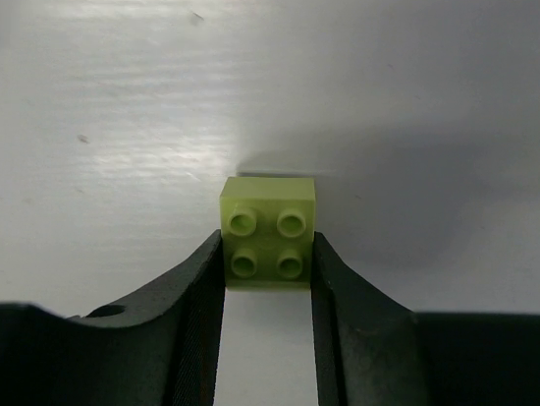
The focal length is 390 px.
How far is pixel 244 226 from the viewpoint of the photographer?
0.435ft

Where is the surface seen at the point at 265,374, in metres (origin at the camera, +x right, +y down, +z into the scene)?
(-0.002, 0.083, 0.189)

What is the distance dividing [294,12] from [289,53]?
13 mm

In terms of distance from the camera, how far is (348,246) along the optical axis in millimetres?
152

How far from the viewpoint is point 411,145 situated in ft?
0.433

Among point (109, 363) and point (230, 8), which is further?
point (230, 8)

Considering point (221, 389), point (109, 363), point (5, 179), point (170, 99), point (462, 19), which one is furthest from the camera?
point (221, 389)

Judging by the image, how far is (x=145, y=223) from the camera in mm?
160

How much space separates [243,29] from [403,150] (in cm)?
6.8

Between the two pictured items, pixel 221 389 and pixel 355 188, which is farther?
pixel 221 389

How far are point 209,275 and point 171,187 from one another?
55mm

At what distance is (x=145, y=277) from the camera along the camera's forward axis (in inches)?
6.77

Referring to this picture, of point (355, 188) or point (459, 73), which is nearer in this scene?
point (459, 73)

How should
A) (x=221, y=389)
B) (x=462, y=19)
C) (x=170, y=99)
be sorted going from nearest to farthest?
(x=462, y=19) < (x=170, y=99) < (x=221, y=389)

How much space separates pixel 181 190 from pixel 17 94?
0.069 meters

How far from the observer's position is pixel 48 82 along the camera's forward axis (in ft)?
0.456

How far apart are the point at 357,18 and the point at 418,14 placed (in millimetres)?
19

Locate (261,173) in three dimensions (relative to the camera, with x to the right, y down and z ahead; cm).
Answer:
(-0.3, -1.1, 14.4)

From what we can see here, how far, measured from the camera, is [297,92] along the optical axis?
12.9 centimetres

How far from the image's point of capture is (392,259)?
152 mm

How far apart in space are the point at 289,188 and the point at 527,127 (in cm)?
8.3

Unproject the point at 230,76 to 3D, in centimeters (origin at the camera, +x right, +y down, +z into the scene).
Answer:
(-1.3, -4.3, 13.0)

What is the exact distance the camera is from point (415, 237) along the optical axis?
5.79 inches
